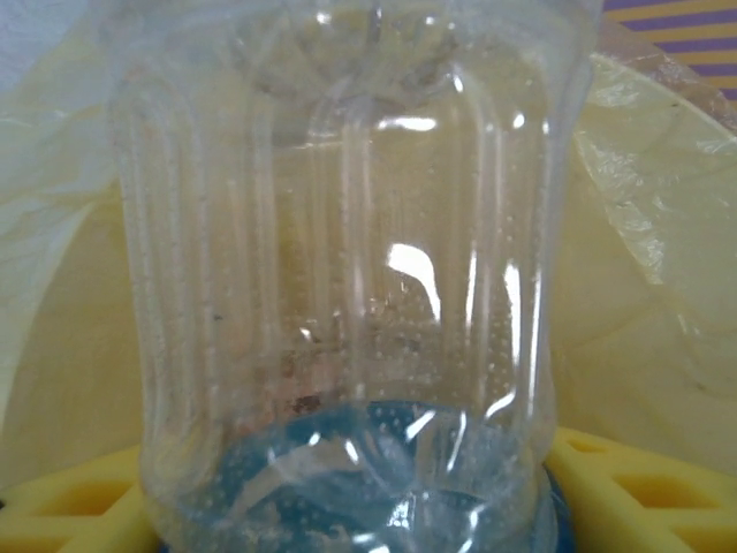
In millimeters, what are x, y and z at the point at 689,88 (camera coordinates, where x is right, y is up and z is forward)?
(125, 73, 172)

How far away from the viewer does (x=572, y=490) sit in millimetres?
70

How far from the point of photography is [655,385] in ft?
0.732

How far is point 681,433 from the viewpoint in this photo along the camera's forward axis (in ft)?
0.691

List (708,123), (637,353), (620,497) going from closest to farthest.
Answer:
1. (620,497)
2. (708,123)
3. (637,353)

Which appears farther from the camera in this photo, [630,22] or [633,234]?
[633,234]

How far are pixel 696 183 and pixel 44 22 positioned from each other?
593 millimetres

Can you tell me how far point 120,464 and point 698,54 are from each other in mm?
219

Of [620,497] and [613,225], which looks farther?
[613,225]

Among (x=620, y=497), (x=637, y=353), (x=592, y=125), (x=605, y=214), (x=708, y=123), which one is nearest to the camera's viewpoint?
(x=620, y=497)

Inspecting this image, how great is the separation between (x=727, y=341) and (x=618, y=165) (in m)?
0.089

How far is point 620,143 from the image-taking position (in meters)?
0.185

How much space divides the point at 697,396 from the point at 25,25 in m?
0.644

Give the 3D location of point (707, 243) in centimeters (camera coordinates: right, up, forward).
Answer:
(14.1, 1.4, 18.3)

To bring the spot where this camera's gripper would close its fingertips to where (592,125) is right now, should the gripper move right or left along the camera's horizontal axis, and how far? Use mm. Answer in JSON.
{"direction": "right", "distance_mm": 93}

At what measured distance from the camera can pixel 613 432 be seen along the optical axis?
24.2 cm

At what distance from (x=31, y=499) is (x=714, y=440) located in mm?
246

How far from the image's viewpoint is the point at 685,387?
0.210 metres

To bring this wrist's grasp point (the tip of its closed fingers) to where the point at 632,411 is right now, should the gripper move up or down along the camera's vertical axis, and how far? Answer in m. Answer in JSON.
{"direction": "down", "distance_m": 0.035}

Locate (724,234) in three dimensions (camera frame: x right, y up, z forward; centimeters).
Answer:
(14.3, 1.7, 17.7)

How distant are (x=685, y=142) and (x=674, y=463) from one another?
148 millimetres

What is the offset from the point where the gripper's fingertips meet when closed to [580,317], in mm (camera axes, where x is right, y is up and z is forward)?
(117, 14, 153)

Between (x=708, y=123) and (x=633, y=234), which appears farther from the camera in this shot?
(x=633, y=234)

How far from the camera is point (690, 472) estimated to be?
0.067 meters

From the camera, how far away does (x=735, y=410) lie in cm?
19.2

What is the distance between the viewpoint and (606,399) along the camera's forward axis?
0.247m

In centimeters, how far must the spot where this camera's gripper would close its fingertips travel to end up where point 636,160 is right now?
16.7
